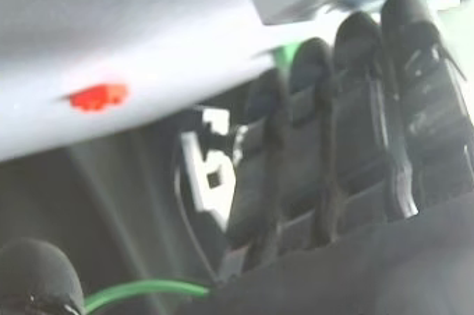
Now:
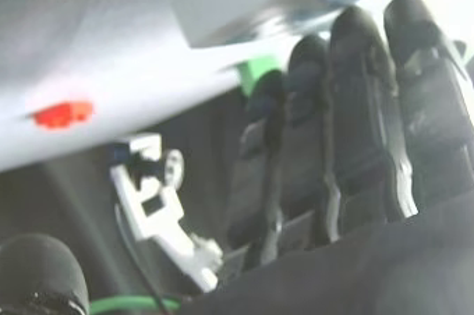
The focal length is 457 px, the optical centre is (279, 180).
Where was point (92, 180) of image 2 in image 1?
[117, 166]
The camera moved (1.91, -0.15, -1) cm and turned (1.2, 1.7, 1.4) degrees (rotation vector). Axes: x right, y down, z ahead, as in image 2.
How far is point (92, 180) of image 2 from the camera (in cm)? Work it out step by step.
In image 1: (117, 166)
Lens distortion: small
With the camera's turn undone = (117, 166) rotated by (-1.2, -1.7, -1.4) degrees = (101, 180)
Parallax in x = 101 − 92 = 9 px, too small to triangulate
Estimated depth ≈ 85.0 cm
